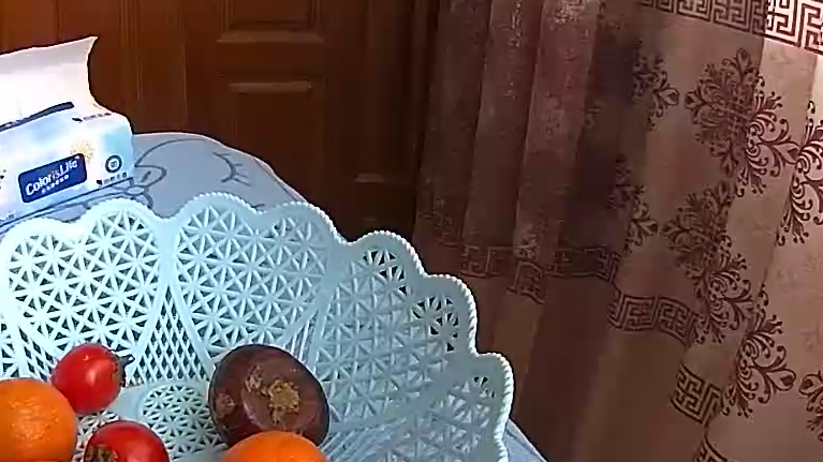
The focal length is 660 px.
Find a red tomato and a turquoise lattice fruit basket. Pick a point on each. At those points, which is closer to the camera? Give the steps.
Red tomato: at (88, 375), depth ≈ 23.0 cm
Turquoise lattice fruit basket: at (184, 288), depth ≈ 27.5 cm
Comparison: 23.0 < 27.5
Closer to the camera: red tomato
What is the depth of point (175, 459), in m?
0.224
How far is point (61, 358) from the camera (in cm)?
23.4
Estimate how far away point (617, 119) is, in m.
0.766
